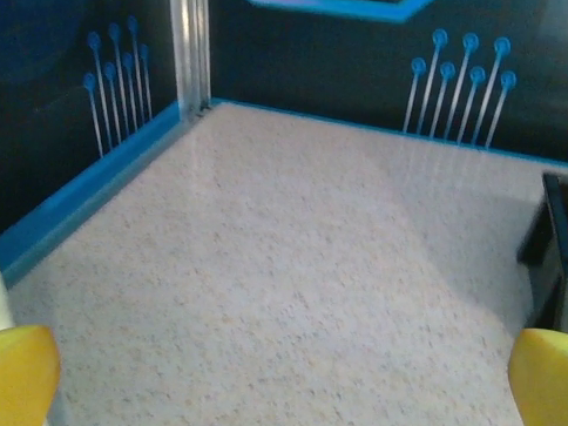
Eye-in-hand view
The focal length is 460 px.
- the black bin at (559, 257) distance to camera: 31.1 cm
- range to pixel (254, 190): 49.1 cm
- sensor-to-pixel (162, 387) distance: 30.2 cm
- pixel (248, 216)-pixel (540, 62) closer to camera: Pixel (248, 216)
